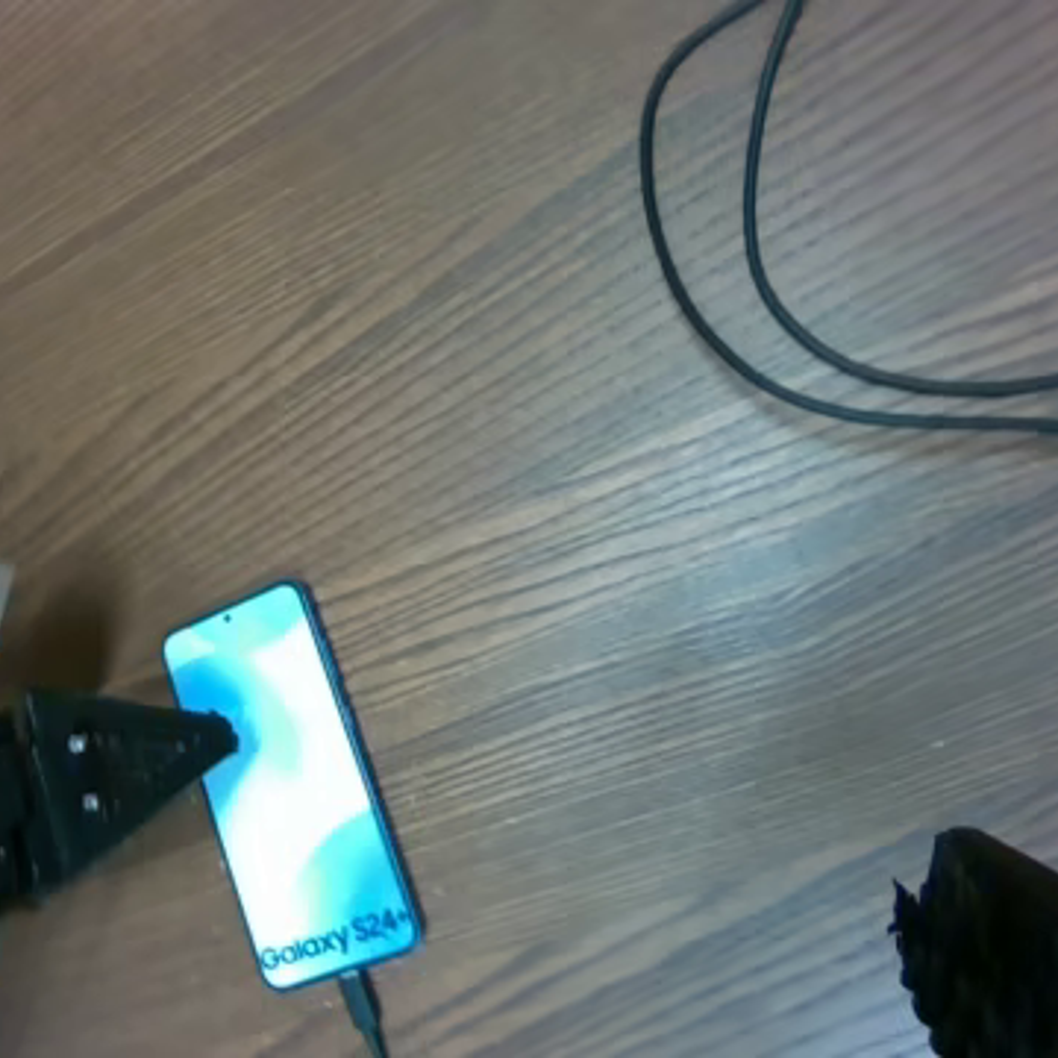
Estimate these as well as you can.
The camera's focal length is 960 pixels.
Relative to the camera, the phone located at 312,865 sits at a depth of 395mm.
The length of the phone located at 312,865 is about 157mm.
